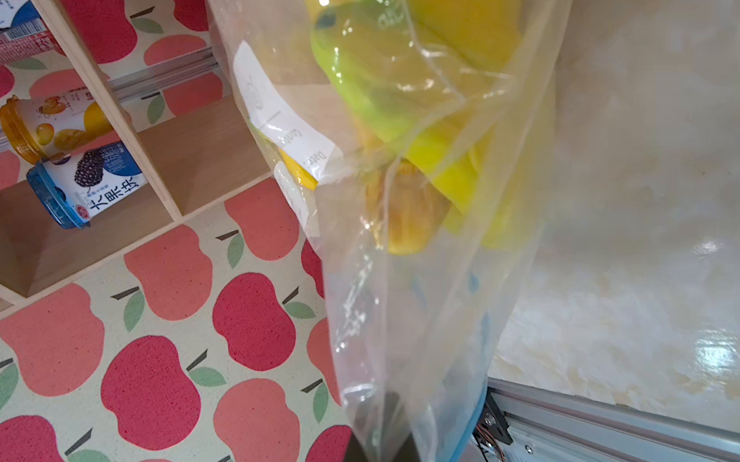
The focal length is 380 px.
### What depth does the camera see the surface at [65, 436] at (centimetres)?
67.3 centimetres

### What's the length of the vector from the surface at [46, 372] to the surface at [65, 436] (centimetres)?
10.6 centimetres

### Please tell me the depth of the surface at [252, 237] as seen from the camera. I need it in centimetres.
83.2 centimetres

### How far off is the surface at [0, 10] from whoever took this picture (centimetres)?
35.3 centimetres

